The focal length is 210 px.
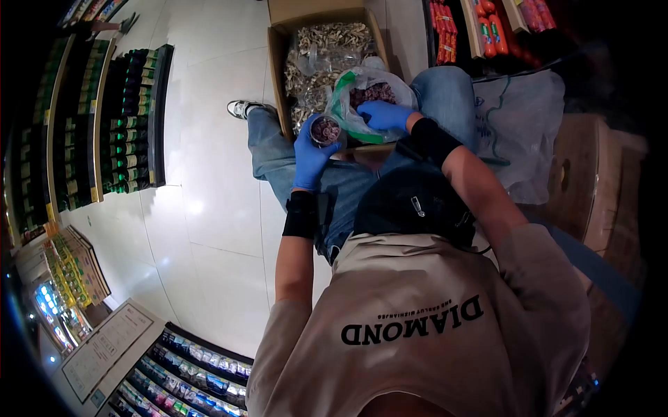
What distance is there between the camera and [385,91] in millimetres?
531

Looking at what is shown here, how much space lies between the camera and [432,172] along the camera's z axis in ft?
1.316

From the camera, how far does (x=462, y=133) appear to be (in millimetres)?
393

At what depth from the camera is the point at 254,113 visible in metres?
0.831

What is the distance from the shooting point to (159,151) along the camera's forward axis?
3.566ft

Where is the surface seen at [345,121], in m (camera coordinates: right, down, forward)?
(0.045, -0.218, 0.504)

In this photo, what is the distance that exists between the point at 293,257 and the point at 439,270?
28.4cm

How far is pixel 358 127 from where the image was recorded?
1.613 ft

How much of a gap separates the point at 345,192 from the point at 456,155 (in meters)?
0.260

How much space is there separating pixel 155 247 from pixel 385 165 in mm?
1956

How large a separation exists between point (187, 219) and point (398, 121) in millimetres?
1421

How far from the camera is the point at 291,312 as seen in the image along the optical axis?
33.1 cm

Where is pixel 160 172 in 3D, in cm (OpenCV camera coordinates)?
(-115.1, -25.2, 112.6)

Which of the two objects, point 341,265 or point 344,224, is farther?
point 344,224

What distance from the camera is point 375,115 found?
47.7cm

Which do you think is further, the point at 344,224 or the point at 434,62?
the point at 434,62

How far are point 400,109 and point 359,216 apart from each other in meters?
0.281

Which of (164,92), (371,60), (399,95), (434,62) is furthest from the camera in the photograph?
(164,92)

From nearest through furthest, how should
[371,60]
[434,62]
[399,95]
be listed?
[399,95], [371,60], [434,62]

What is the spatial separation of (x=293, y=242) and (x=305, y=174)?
6.16 inches

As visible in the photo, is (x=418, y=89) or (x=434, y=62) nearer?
(x=418, y=89)

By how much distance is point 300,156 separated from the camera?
0.491m

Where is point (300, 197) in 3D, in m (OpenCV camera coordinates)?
(-0.062, -0.025, 0.490)
